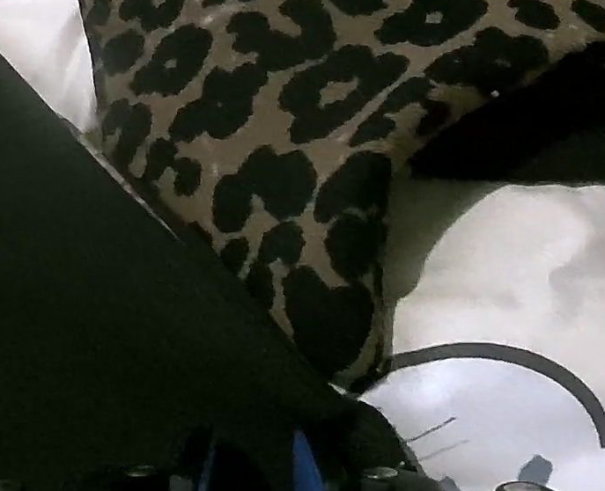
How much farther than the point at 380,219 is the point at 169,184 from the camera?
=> roughly 2.6 centimeters
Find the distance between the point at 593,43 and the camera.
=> roughly 16.1 centimeters
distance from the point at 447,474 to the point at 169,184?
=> roughly 11.4 centimeters
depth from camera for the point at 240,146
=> roughly 18.2 centimeters
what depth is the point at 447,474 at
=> roughly 15.9 centimeters
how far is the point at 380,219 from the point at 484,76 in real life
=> roughly 4.6 centimeters
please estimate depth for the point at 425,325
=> roughly 17.2 centimeters
